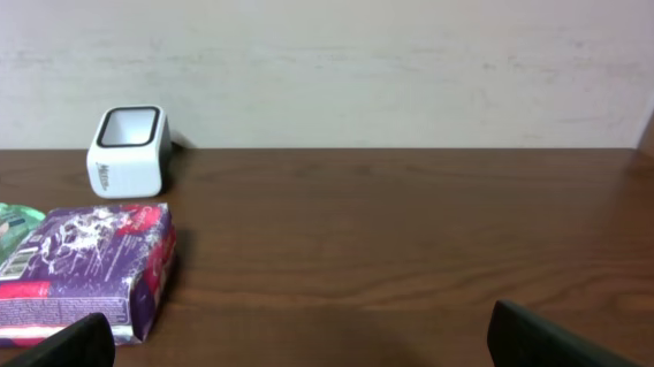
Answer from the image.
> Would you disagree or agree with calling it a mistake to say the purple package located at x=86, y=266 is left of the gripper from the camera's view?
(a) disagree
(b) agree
a
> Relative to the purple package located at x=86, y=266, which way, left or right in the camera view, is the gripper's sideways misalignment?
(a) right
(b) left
a
